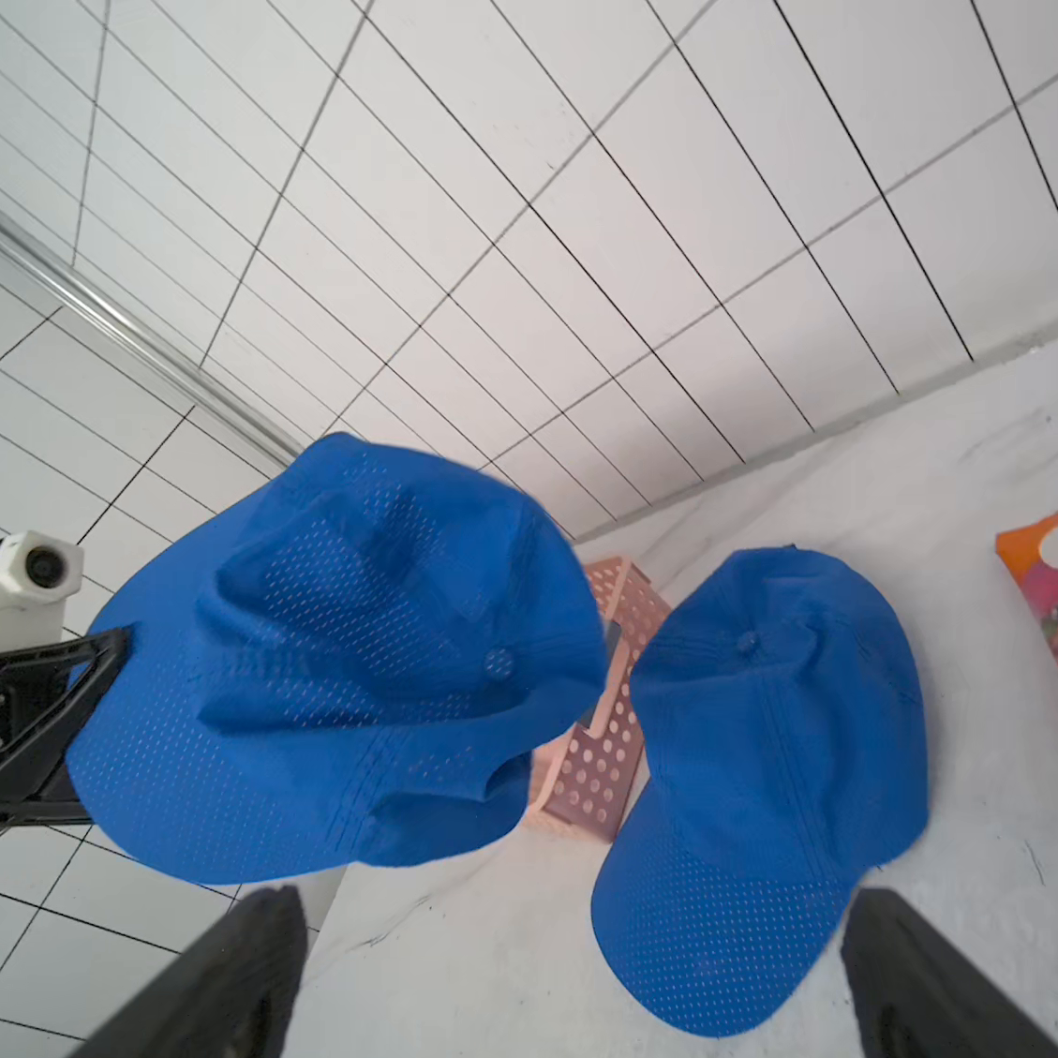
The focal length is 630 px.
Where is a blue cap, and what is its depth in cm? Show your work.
Pixel: (774, 673)
Opposite edges: (606, 958), (889, 606)
Apparent span = sqrt((889 - 606)^2 + (958 - 606)^2) = 452 px
Physical span ≈ 26.5 cm
Distance = focal length * physical span / apparent span = 630 * 26.5 / 452 = 36.9 cm
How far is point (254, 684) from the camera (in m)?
0.233
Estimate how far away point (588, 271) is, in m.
0.546
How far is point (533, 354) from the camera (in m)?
0.632
